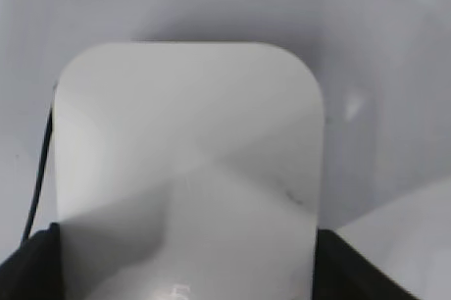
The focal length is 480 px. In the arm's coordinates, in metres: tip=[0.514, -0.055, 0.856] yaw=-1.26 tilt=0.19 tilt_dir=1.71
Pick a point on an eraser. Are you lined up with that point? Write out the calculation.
Eraser: pixel (185, 227)
Going straight down, the gripper lands at: (182, 261)
Error right in the picture: about 0.003 m
Error up in the picture: about 0.015 m
Picture right, in the arm's axes = (cos(yaw), sin(yaw)) = (cos(-1.26), sin(-1.26)) = (0.306, -0.952)
Picture up, in the arm's axes = (-sin(yaw), cos(yaw)) = (0.952, 0.306)
Move = error right * picture right + error up * picture up = 0.003 * (0.306, -0.952) + 0.015 * (0.952, 0.306) = (0.015, 0.002) m
New position = tip + move = (0.514, -0.055) + (0.015, 0.002) = (0.529, -0.053) m
Length of the move = sqrt(0.015^2 + 0.002^2) = 0.015 m
Lined up (within 0.02 m)? 0.015 < 0.02, so yes
